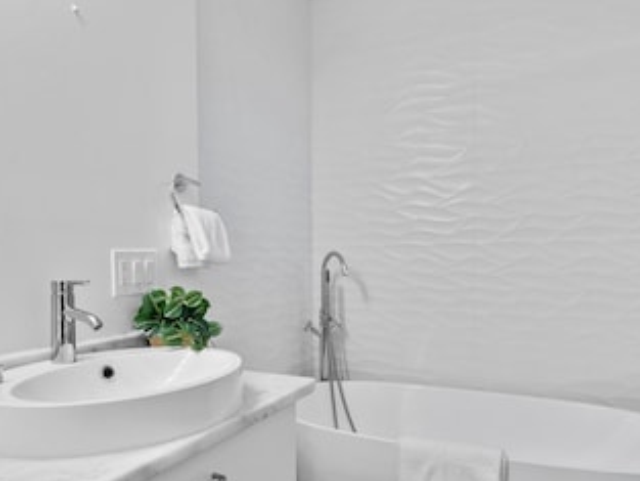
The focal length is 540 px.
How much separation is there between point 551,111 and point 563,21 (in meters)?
0.36

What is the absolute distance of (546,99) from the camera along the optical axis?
231 cm

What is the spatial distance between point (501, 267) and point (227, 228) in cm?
116

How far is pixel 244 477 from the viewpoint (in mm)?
1009

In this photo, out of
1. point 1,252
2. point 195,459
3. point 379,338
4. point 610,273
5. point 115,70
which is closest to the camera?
point 195,459

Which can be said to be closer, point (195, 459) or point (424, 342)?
point (195, 459)

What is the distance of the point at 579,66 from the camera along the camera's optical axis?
2.27 meters

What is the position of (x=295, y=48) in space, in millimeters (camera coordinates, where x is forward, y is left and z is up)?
(2638, 126, 902)

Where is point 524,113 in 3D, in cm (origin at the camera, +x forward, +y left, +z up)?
(234, -83, 51)

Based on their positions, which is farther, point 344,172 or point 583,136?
point 344,172

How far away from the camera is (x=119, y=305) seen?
1.42 metres

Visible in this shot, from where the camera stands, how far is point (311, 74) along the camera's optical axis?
2.77 meters

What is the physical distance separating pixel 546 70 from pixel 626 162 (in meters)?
0.49

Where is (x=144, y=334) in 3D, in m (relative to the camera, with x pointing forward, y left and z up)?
(1.42, 0.48, -0.26)

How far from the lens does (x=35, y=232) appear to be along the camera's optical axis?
120cm

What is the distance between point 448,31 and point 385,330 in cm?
136

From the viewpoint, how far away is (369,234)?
102 inches

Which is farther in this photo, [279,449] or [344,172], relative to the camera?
[344,172]

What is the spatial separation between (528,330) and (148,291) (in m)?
1.57

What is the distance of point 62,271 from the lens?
126 cm

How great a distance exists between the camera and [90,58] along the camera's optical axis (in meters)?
1.38

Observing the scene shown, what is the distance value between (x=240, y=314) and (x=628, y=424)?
1459 mm

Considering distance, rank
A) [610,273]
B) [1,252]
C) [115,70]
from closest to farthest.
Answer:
[1,252] < [115,70] < [610,273]
